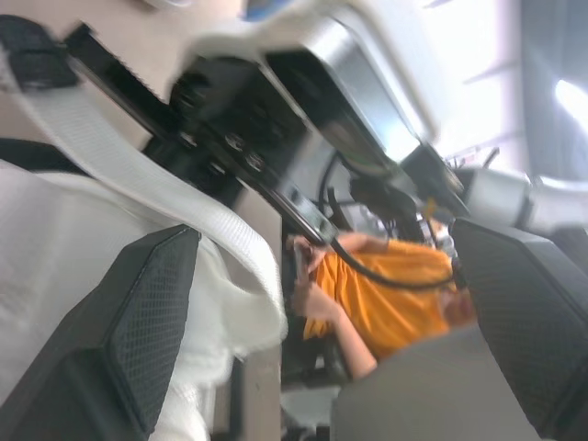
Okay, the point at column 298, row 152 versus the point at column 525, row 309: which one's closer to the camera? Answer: The point at column 525, row 309 sits closer.
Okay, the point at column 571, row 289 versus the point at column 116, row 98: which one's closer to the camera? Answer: That would be the point at column 571, row 289.
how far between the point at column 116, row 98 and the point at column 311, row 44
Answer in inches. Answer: Best guess: 3.4 in.
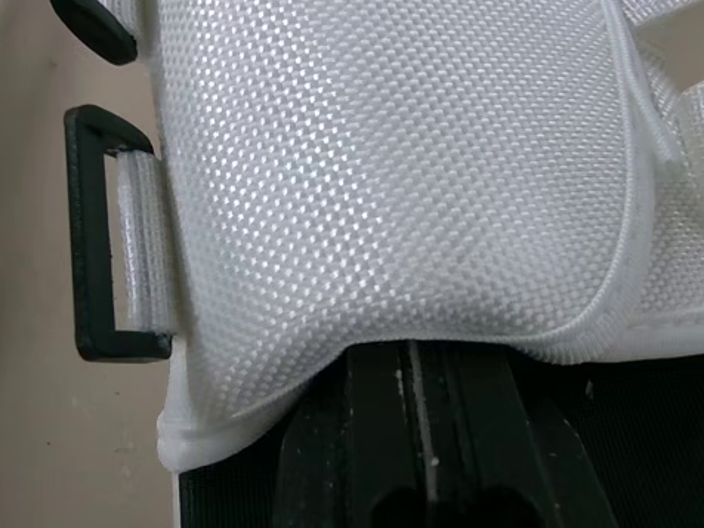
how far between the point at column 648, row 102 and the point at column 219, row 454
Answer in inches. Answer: Best guess: 3.3 in.
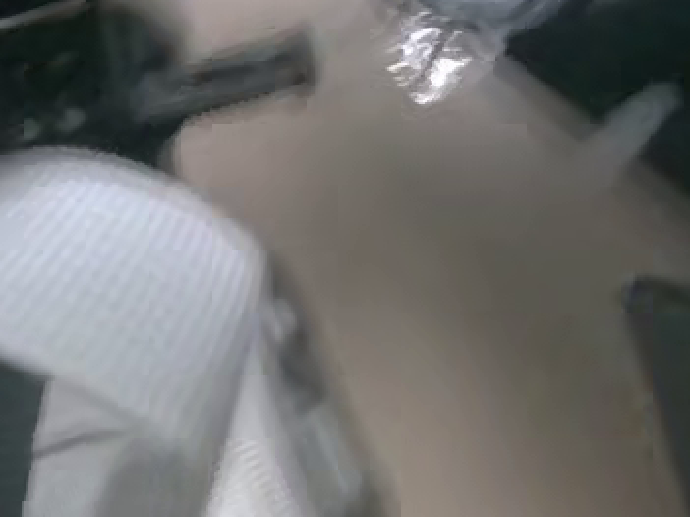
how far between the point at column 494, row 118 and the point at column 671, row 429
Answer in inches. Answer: Best guess: 10.4 in.
